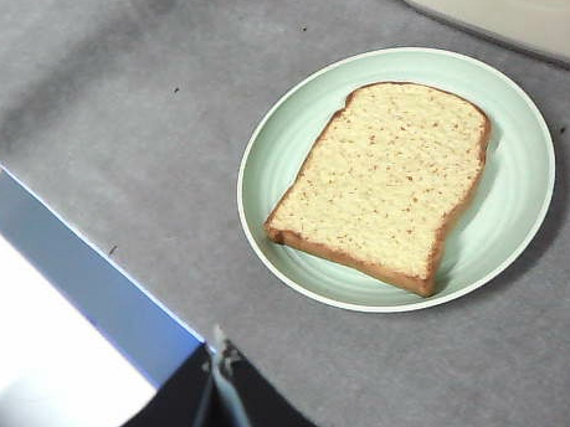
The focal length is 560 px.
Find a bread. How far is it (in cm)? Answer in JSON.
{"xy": [388, 178], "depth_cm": 36.7}
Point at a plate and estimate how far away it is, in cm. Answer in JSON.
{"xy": [501, 221], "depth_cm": 35.0}
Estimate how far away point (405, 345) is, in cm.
34.5
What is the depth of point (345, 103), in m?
0.406
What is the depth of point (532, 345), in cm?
32.0
